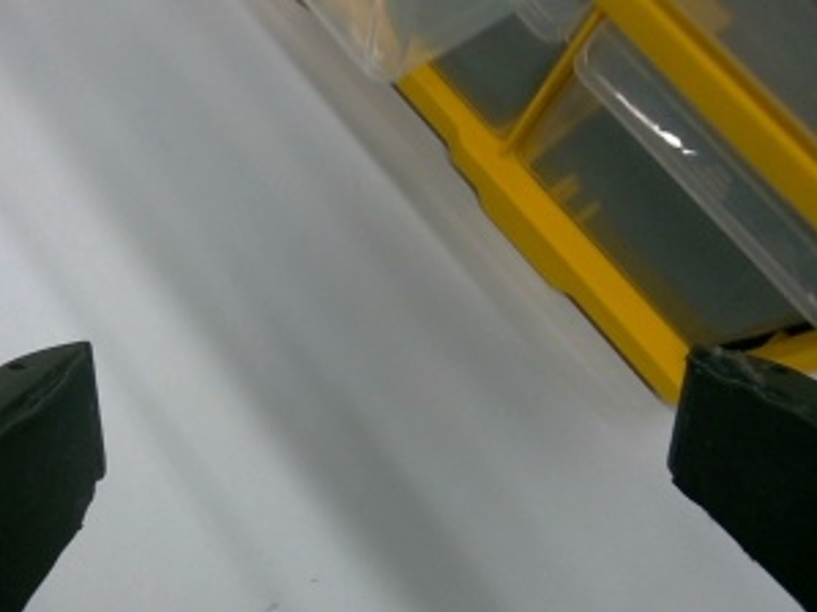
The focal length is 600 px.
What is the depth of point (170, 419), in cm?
23.8
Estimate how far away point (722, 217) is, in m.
0.18
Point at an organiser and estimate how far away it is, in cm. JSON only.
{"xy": [736, 271], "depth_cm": 20.1}
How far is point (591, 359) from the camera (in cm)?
26.2
